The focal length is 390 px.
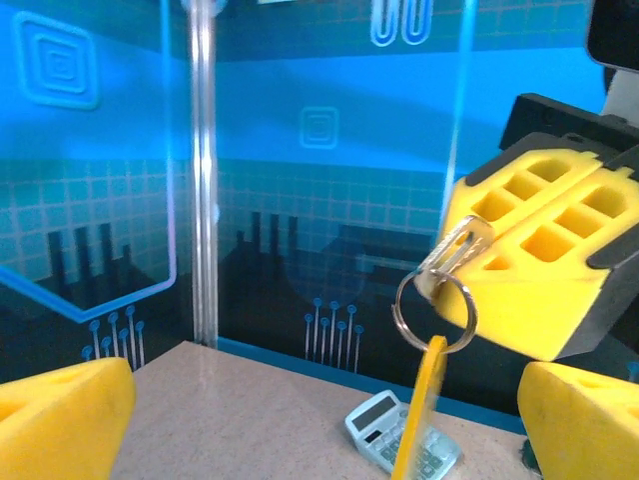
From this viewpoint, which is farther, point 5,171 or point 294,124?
point 294,124

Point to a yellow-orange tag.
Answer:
(427, 400)

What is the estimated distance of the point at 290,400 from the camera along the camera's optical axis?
68.1 centimetres

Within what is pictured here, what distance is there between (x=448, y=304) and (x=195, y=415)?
635mm

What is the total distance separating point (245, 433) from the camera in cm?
59.4

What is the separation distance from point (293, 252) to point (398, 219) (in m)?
0.23

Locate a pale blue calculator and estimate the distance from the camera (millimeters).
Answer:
(384, 428), 583 millimeters

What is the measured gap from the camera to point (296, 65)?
2.348ft

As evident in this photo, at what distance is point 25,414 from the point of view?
66mm

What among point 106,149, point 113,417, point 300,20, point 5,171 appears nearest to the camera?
point 113,417

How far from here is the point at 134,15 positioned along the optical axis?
25.37 inches

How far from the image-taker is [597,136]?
132 millimetres

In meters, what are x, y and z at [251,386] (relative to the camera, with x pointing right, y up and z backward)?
(-0.126, -0.271, -0.715)

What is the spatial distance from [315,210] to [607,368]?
552 millimetres

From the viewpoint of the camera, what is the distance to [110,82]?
24.48 inches

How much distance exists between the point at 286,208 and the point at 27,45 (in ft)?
1.52

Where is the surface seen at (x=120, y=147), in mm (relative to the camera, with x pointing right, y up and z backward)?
(-338, 156, -656)

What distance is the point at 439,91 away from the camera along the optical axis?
631 millimetres

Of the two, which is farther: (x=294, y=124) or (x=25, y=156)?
(x=294, y=124)

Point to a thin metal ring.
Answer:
[396, 312]
